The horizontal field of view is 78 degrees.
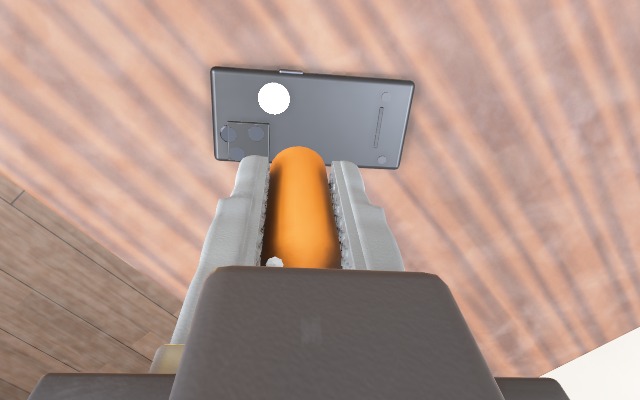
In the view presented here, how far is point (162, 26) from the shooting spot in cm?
28.2

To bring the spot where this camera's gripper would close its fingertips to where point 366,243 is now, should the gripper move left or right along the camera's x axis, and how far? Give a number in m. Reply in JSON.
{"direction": "right", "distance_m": 0.022}

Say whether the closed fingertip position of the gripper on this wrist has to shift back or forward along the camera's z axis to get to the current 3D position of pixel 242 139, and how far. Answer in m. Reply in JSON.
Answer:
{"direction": "forward", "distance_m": 0.145}

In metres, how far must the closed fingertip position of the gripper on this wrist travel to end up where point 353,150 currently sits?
0.165

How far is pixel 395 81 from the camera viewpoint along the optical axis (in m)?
0.302

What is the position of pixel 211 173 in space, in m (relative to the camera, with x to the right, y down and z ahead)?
(-0.092, -0.022, 0.338)

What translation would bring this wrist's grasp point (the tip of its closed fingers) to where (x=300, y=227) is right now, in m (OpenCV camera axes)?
(0.003, 0.018, -0.048)

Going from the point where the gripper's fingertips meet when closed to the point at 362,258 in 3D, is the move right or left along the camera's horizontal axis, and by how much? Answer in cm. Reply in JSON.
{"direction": "right", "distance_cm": 2.0}

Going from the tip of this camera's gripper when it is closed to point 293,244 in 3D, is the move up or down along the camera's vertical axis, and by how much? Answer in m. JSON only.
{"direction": "down", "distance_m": 0.023}

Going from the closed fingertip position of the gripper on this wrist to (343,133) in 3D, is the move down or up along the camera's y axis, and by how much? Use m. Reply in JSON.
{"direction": "up", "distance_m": 0.043}

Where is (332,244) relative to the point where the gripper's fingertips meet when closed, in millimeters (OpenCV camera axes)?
(12, 23, -49)

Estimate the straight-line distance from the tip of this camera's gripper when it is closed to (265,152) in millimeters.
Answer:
158

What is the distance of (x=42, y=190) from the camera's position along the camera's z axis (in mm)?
337

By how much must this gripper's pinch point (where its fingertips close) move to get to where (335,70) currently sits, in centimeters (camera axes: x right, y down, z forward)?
(2.1, -8.8, 13.5)

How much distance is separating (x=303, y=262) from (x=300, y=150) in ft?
0.239

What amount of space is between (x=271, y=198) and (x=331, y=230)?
0.031 m

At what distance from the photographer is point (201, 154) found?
33.0cm

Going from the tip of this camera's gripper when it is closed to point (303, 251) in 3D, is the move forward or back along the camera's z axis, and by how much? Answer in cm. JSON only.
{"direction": "back", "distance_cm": 5.4}

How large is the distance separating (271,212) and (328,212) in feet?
0.064

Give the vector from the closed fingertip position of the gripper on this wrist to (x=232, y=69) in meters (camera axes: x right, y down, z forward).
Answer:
(-0.055, -0.085, 0.123)
